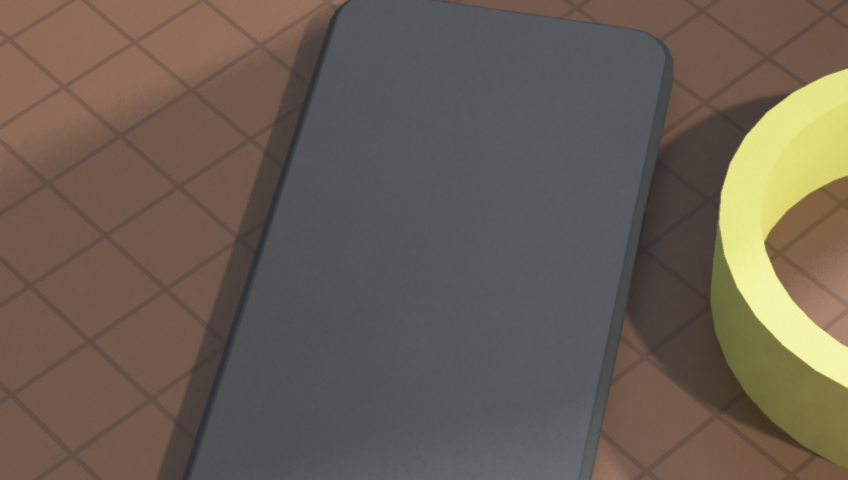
* **depth reading for the surface at (821,302):** 54.6 cm
* **depth reading for the surface at (243,449):** 51.4 cm
* **depth reading for the surface at (362,413):** 51.9 cm
* **depth reading for the surface at (673,124):** 57.7 cm
* **depth reading for the surface at (324,453):** 51.3 cm
* **depth reading for the surface at (795,155):** 54.9 cm
